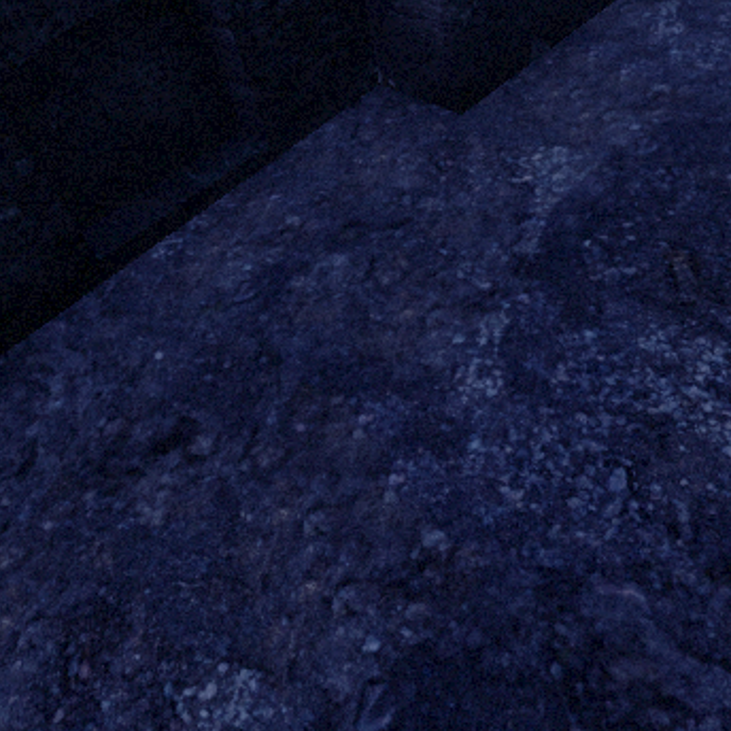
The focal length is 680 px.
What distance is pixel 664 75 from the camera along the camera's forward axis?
441cm

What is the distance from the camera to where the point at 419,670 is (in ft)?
8.66

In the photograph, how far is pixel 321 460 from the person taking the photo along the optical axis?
320 cm

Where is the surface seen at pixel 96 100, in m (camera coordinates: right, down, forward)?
(-1.68, -1.65, 3.93)

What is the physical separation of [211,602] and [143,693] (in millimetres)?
386

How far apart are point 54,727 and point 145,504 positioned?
88cm

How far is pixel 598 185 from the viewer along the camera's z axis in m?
3.91

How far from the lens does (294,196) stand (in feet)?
14.4

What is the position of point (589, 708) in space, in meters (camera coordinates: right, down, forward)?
(0.72, 1.09, 2.48)

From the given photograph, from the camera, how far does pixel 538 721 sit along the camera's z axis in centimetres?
249

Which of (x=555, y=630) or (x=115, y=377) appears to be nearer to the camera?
(x=555, y=630)

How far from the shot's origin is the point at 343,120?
4.83 metres

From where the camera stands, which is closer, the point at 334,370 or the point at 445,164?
the point at 334,370

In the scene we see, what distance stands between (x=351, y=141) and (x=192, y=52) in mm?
1243

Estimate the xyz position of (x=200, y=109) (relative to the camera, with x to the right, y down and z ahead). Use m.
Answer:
(-1.15, -1.79, 4.45)

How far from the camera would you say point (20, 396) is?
3799mm

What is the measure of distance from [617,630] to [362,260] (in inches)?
86.6

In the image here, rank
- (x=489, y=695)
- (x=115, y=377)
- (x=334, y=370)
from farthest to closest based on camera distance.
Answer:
(x=115, y=377) > (x=334, y=370) > (x=489, y=695)

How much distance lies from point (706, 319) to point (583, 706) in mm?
1758

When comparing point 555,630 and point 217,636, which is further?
point 217,636

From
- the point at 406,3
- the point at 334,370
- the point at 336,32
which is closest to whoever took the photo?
the point at 334,370

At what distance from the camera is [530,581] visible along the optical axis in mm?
2743

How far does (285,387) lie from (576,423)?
1.38 m
